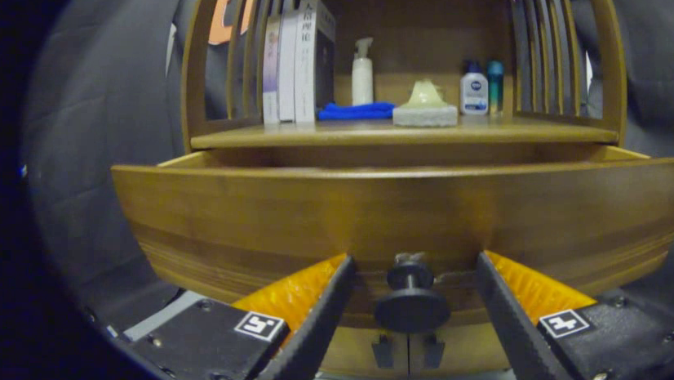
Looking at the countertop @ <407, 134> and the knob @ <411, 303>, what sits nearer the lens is the knob.
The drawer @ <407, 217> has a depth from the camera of five inches.
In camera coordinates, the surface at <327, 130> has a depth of eleven inches.
